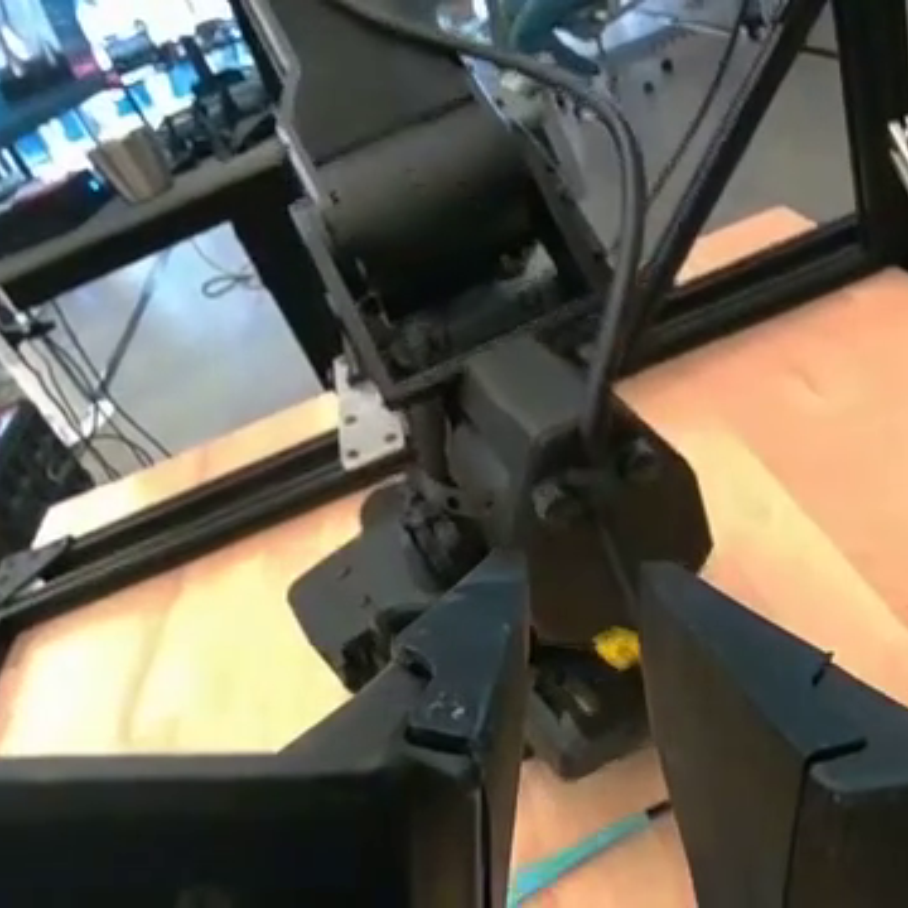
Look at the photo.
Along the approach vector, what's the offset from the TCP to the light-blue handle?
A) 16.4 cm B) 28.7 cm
A

